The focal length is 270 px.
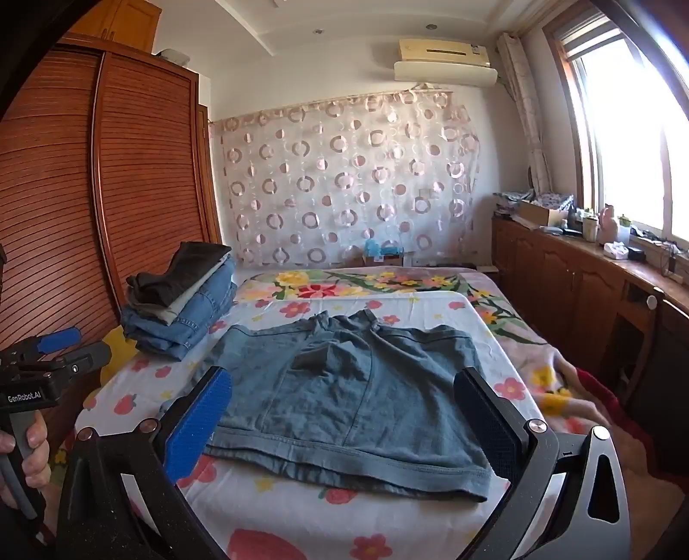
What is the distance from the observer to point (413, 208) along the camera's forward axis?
2128mm

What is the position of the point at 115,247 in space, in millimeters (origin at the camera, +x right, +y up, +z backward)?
(-816, 207, -787)

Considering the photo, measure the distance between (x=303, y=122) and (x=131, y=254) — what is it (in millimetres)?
1773

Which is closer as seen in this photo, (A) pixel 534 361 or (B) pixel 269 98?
(A) pixel 534 361

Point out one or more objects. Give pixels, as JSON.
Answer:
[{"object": "wardrobe", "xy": [86, 172]}]

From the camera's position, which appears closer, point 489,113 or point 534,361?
point 534,361

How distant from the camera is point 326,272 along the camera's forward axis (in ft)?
5.371

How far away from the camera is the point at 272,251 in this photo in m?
2.466

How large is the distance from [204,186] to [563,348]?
2218mm

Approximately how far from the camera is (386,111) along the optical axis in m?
1.859

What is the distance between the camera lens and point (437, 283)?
1.365 metres

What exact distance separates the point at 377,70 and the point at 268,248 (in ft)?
6.055

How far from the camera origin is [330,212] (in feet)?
7.396

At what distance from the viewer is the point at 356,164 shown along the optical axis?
2073mm

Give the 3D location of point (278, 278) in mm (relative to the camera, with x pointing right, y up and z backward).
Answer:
(-352, 148, -1612)

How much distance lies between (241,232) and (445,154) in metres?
1.876

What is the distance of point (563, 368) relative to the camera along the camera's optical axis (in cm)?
56.1

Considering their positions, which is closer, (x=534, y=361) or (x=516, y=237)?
(x=534, y=361)
